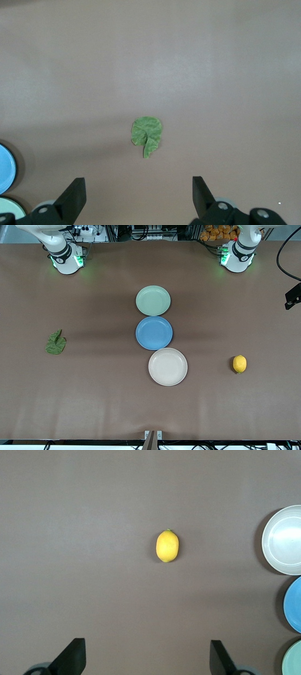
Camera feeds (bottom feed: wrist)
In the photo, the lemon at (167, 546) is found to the right of the gripper.
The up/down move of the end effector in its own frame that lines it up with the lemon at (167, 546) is 3.7 inches up.
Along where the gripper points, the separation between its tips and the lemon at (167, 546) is 16.3 inches.
